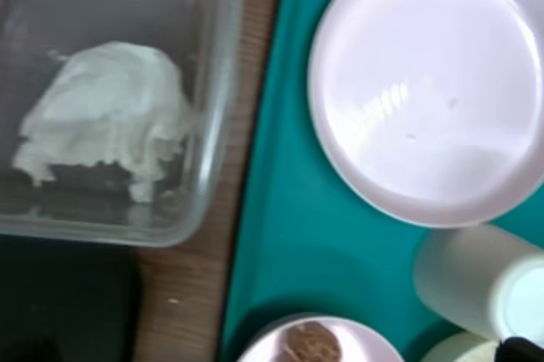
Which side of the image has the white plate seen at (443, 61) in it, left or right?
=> right
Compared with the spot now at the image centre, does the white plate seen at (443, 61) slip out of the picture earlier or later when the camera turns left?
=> earlier
